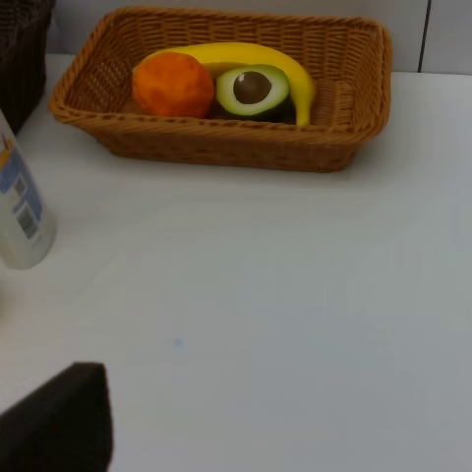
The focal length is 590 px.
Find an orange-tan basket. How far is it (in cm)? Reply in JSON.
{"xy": [344, 118], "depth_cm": 61.4}
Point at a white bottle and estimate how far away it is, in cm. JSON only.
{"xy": [21, 212], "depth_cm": 45.2}
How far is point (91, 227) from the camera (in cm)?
51.5
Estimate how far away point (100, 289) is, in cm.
46.9
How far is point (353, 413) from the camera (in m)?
0.397
